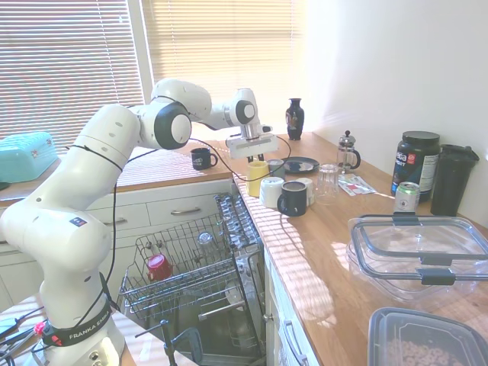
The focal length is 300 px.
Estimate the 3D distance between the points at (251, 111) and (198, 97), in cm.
29.2
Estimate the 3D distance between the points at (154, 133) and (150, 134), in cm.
1.5
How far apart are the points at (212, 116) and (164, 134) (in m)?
0.420
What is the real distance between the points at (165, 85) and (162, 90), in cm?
1.4
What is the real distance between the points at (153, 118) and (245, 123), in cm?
43.4
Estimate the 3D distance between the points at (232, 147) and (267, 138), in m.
0.142
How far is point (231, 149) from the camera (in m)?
1.166
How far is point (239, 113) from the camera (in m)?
1.027
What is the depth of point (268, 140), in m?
1.171
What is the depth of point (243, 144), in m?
1.168
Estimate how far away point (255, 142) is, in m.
1.169
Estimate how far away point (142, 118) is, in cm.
70.3
